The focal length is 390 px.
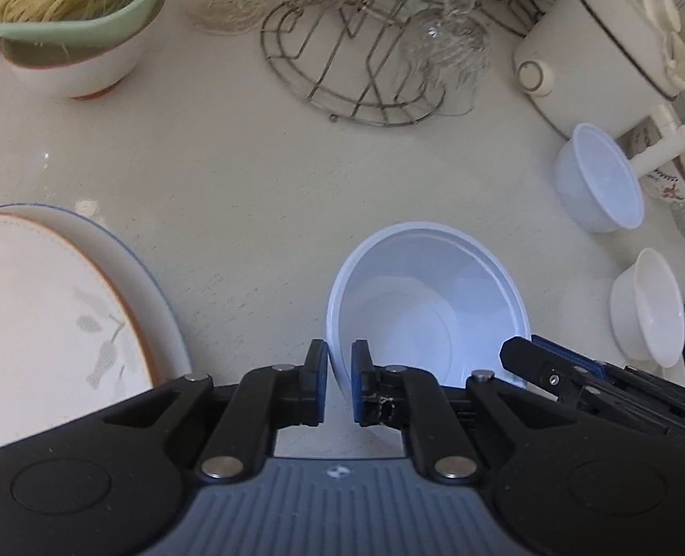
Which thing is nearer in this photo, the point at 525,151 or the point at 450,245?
the point at 450,245

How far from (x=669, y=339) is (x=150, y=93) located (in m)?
0.52

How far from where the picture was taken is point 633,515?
4.0 centimetres

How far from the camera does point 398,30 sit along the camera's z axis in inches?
13.08

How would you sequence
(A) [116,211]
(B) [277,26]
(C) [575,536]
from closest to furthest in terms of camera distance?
(C) [575,536], (A) [116,211], (B) [277,26]

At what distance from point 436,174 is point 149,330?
0.752 ft

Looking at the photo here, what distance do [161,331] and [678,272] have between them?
0.61m

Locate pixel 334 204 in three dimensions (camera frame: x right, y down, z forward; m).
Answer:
(-0.005, -0.047, 0.256)

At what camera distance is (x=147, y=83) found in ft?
0.77

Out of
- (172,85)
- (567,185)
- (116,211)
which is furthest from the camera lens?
(567,185)

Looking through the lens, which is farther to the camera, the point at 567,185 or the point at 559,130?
the point at 559,130

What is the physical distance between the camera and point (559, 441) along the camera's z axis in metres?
0.06

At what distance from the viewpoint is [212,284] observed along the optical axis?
0.708 ft

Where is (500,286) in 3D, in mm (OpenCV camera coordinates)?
(87, 5, 207)

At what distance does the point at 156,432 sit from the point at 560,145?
0.45 m

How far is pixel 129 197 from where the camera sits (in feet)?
0.69

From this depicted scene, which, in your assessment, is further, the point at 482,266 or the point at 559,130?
the point at 559,130

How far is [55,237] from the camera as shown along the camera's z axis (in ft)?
0.47

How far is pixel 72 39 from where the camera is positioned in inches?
5.41

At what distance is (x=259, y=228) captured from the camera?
23.4cm

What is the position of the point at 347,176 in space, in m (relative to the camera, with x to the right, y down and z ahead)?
(0.003, -0.069, 0.265)

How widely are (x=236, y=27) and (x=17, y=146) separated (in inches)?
7.68

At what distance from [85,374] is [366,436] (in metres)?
0.16
